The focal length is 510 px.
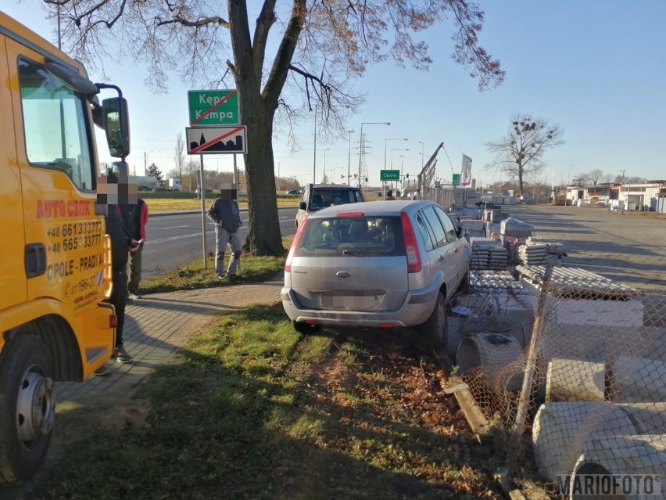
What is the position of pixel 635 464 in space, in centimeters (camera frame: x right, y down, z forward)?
(165, 117, 281)

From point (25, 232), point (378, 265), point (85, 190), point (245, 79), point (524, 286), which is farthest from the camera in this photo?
point (245, 79)

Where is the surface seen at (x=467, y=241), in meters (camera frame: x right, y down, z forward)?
(2.32, -0.15, 8.81)

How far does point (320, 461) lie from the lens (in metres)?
3.49

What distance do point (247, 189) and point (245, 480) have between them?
9.59 metres

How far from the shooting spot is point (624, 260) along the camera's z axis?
14.8 meters

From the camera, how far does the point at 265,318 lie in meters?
7.02

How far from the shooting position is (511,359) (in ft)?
15.9

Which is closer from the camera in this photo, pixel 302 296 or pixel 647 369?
pixel 647 369

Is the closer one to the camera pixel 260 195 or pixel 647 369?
pixel 647 369

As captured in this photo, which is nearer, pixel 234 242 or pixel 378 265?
pixel 378 265

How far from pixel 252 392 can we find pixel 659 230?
96.9 ft

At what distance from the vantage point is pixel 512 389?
4.50 m

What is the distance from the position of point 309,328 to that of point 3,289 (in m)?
3.96

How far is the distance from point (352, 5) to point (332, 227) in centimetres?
887

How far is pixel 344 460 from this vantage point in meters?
3.51

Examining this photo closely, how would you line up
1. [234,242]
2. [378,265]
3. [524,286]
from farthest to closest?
[234,242]
[524,286]
[378,265]

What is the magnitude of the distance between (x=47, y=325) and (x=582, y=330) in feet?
15.5

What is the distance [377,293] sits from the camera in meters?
5.45

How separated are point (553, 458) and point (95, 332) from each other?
11.4ft

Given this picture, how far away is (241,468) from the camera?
132 inches

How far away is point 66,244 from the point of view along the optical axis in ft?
11.4

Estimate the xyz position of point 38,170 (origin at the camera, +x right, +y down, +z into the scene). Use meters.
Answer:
(-1.79, -0.48, 3.12)
